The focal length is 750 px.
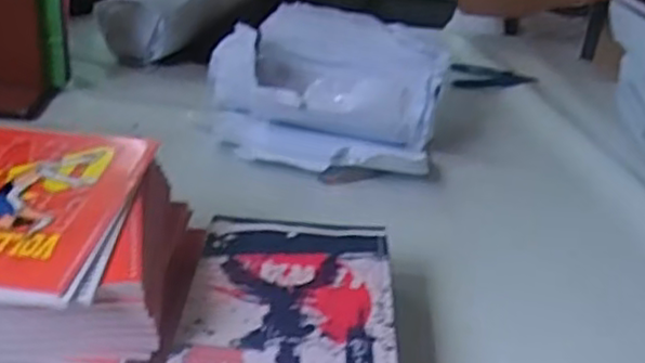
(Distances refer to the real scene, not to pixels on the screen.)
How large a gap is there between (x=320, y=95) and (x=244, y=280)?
0.303 metres

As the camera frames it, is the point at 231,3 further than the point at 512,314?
Yes

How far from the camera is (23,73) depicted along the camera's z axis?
88.2cm

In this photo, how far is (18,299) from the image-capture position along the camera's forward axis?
0.446 meters

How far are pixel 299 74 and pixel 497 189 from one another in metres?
0.313

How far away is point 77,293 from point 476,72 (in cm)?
78.4

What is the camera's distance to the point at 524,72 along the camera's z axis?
1.090 metres

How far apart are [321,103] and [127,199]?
31.9cm

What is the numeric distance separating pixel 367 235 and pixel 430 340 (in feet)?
0.332

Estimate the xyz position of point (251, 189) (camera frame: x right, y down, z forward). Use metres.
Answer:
(-0.071, 0.008, 0.759)

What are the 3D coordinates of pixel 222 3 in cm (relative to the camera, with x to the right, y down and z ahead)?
(-14.5, -25.7, 109.3)

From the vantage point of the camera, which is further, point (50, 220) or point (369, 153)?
point (369, 153)

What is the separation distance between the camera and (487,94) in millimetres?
1035

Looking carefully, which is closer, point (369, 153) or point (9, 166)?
point (9, 166)

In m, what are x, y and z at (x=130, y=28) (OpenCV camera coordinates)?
(-0.257, -0.204, 1.012)

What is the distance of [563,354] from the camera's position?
58.3cm

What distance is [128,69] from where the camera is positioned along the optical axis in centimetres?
105.1

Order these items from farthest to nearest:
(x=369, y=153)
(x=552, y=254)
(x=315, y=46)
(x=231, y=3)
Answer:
(x=231, y=3)
(x=315, y=46)
(x=369, y=153)
(x=552, y=254)

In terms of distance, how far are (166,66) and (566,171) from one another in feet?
1.839

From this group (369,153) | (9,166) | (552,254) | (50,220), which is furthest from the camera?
(369,153)

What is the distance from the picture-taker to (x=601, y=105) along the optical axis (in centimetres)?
102.6

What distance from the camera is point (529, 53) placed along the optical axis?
1.209 metres

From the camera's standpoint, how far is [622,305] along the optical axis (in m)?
0.628
